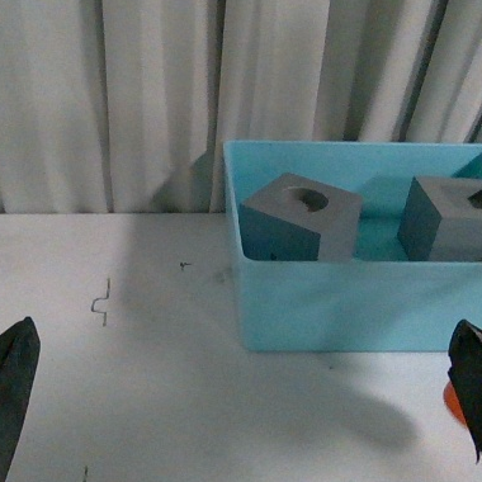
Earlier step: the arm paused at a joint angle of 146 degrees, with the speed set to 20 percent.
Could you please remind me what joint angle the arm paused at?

146 degrees

left/right distance from the fingertips to the blue box at (378, 302)
Give it in cm. Don't use digits.

Right fourteen centimetres

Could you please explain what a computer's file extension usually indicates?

It usually indicates the file's type or format, such as .txt for plain text.

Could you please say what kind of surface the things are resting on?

They are on a pale, whitish flat surface with a few dark marks on it.

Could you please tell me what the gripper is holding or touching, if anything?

The gripper does not appear to be holding anything.

How far must you still advance to be level with the blue box at (378, 302), in cm? Don't use digits.

Twenty-four centimetres

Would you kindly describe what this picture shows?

A light blue open box holding two grey blocks with dark recesses sits on a pale surface in front of a light curtain, with dark gripper fingers at the left and right edges and a small orange-red object partly hidden at the right.

